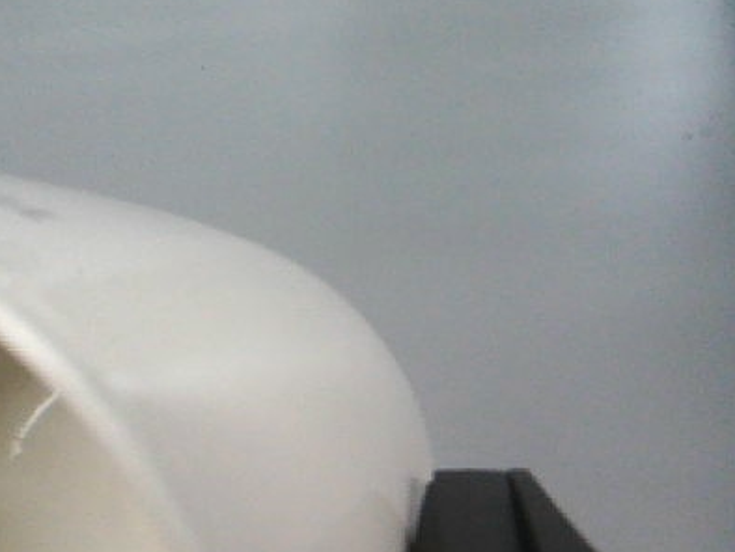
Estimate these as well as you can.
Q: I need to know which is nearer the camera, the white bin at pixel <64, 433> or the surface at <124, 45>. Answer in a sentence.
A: Measured from the camera, the closer of the white bin at pixel <64, 433> and the surface at <124, 45> is the white bin at pixel <64, 433>.
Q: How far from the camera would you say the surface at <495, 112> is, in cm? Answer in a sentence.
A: Along the camera's viewing axis, the surface at <495, 112> is 172.4 cm out.
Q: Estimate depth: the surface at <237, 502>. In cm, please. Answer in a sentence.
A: In camera coordinates, the surface at <237, 502> has a depth of 7.9 cm.
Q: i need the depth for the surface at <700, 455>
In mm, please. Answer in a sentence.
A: In this image, the depth of the surface at <700, 455> is roughly 1196 mm.
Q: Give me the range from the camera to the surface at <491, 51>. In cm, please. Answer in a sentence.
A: The surface at <491, 51> appears at a camera distance of 185.9 cm.
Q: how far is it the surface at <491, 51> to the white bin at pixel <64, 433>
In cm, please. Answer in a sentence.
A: Between the surface at <491, 51> and the white bin at pixel <64, 433>, the distance is 179.4 cm.
